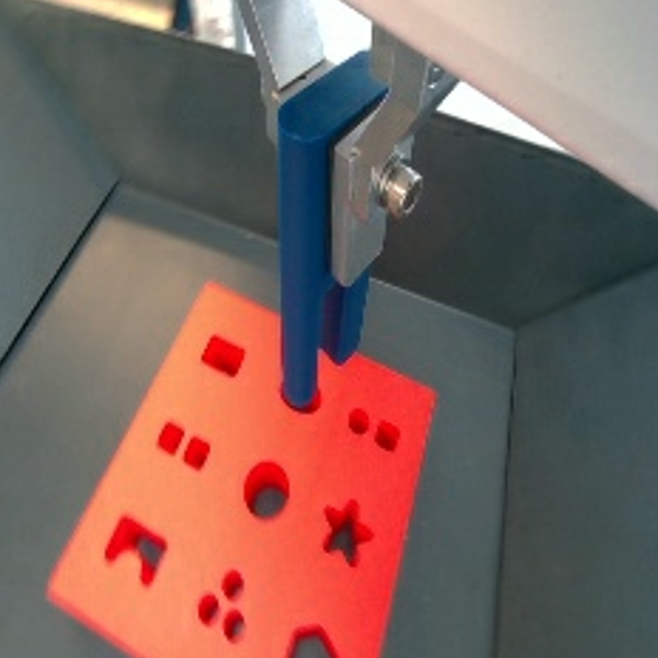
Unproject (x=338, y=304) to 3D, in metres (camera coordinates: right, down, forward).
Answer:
(0.004, -0.007, 0.174)

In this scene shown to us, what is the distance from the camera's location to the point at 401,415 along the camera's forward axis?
383mm

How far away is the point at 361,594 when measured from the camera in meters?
0.32

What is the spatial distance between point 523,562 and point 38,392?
45.7 cm

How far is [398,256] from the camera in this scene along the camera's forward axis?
1.584ft

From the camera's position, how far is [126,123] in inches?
19.26

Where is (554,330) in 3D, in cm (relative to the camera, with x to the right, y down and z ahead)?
(22.4, 0.1, 44.9)

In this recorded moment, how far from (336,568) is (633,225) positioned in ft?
1.11

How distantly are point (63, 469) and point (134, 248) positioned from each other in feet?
0.66

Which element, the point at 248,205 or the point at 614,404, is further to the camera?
the point at 248,205

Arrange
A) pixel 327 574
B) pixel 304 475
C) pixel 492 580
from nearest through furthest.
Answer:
1. pixel 327 574
2. pixel 304 475
3. pixel 492 580

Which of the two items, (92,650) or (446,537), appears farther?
(446,537)

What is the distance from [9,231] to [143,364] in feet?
0.59

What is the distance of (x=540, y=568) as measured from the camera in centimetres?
35.9

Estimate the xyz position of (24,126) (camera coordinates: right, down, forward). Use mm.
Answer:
(-334, -167, 463)

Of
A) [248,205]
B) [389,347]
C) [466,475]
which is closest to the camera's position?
[466,475]

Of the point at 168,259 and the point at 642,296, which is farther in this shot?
the point at 168,259

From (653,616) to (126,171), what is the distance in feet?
1.93

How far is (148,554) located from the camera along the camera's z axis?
0.35m

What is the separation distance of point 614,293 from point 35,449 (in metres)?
0.55

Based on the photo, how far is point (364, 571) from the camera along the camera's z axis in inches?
12.96

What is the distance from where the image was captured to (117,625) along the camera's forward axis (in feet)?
0.99

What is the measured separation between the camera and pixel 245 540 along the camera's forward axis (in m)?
0.33
